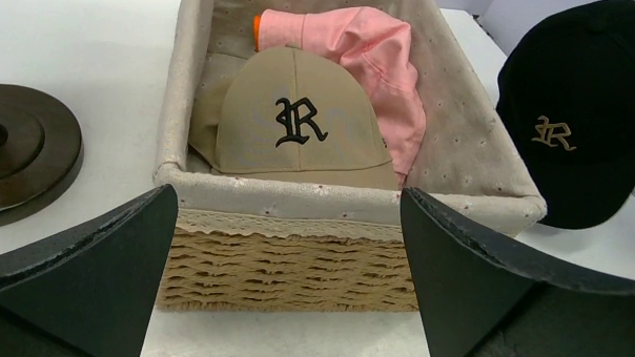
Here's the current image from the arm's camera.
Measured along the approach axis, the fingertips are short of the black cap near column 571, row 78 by 24 centimetres.
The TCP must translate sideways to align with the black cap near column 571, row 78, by 28 centimetres right.
